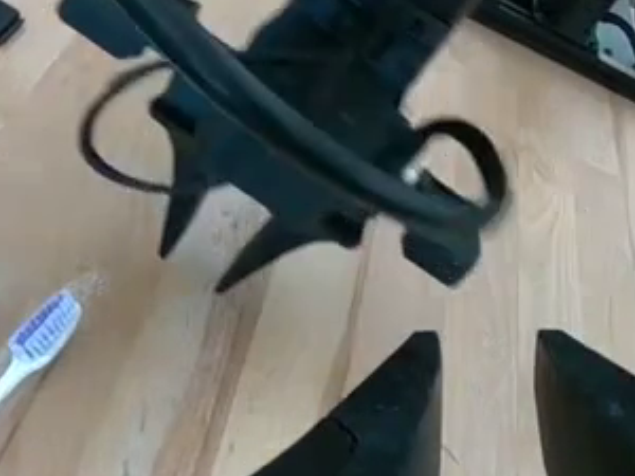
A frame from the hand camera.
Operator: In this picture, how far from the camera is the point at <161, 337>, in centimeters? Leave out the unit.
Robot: 30.0
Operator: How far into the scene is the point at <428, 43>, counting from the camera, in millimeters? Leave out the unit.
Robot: 231
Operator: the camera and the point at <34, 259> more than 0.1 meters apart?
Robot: Yes
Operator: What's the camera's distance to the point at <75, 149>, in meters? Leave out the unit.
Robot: 0.343
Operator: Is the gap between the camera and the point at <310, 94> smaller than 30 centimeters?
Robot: Yes
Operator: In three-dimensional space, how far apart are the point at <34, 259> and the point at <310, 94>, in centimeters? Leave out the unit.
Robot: 15.4
